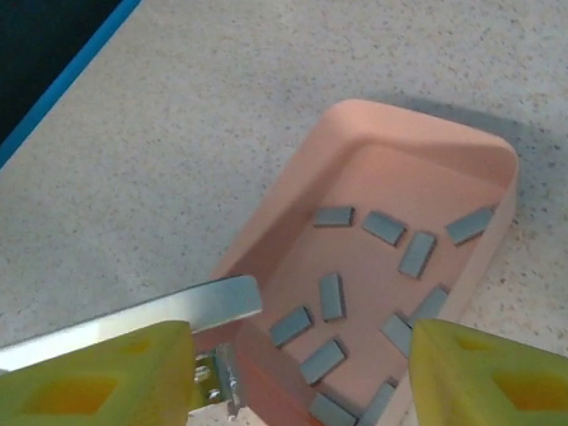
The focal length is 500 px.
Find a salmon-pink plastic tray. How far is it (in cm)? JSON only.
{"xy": [419, 168], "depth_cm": 31.7}
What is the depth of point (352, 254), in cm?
30.6
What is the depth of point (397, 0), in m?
0.42
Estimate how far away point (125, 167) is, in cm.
48.0
